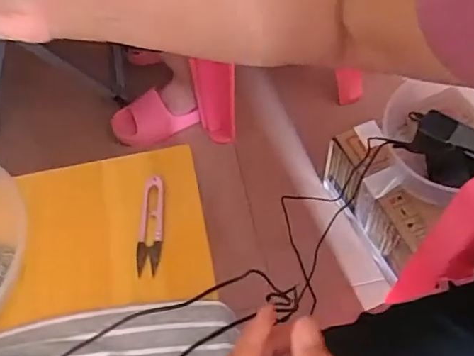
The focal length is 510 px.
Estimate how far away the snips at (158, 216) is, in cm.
50.1
